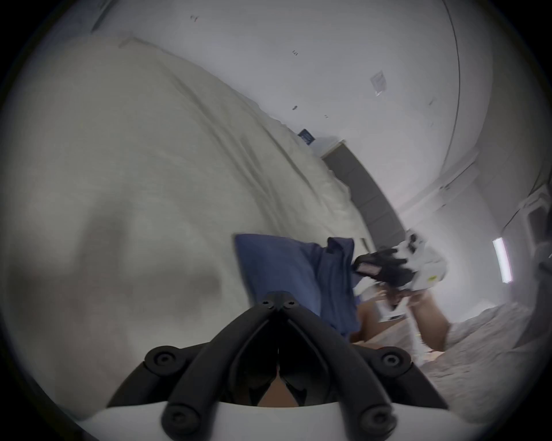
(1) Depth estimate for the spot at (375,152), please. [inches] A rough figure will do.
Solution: The spot at (375,152) sits about 68 inches away.
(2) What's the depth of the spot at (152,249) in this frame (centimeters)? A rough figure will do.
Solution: 11 centimeters or so.
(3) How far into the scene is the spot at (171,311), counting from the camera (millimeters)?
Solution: Approximately 102 millimeters.
